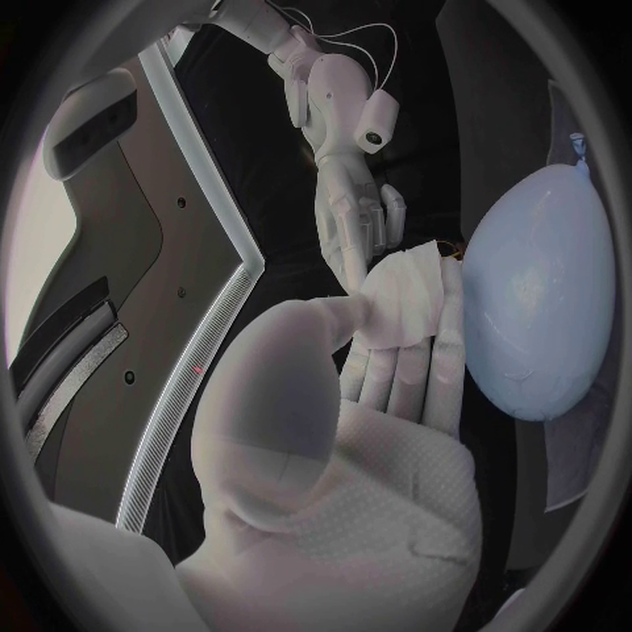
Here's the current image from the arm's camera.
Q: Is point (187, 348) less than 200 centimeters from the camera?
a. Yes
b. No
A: a
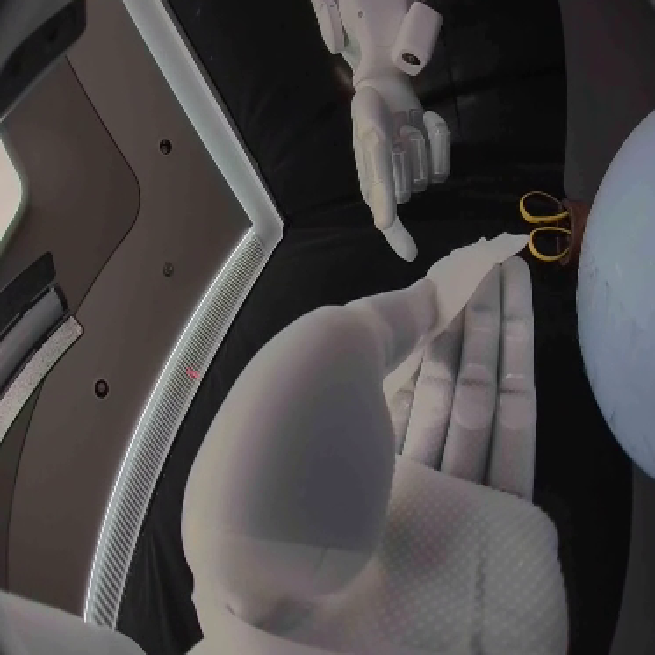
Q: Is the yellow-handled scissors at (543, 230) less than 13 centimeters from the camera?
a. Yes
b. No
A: b
